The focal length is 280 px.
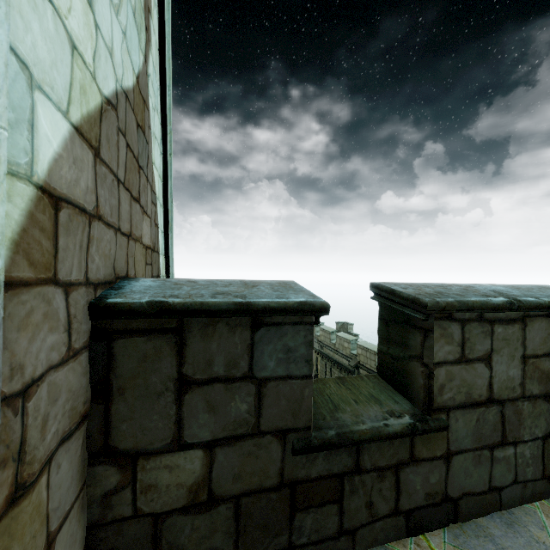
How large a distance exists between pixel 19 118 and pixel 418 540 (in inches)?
119

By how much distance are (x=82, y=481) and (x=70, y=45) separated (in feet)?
6.29

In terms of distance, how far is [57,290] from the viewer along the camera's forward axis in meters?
1.05

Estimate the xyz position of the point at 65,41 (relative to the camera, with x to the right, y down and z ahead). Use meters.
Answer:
(-0.80, -0.89, 1.05)

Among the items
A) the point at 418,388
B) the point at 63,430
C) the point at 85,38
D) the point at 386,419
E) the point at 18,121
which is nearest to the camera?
the point at 18,121

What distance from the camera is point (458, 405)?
2.02 meters

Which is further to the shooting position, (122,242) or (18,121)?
(122,242)

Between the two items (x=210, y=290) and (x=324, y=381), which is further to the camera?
(x=324, y=381)

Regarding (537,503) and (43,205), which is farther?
(537,503)

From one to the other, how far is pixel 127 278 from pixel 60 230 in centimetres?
91

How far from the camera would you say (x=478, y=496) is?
81.0 inches

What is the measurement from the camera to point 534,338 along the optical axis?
7.25 ft

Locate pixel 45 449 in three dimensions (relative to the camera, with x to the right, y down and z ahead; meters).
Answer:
(-0.81, 0.62, 0.97)

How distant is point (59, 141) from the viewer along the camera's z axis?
1032mm

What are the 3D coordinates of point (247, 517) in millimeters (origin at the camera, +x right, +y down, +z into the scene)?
(-156, 1399, 1585)

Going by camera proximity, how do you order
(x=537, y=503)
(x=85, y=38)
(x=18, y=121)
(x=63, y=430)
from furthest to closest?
(x=537, y=503) > (x=85, y=38) > (x=63, y=430) > (x=18, y=121)

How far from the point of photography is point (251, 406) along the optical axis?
5.20 ft

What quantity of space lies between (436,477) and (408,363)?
781mm

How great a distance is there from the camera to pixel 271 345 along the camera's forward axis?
162 centimetres

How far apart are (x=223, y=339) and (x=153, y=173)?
250 cm

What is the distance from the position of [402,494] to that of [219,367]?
61.6 inches

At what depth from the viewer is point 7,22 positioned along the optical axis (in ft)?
2.09

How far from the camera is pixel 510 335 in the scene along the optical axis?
2.14 meters
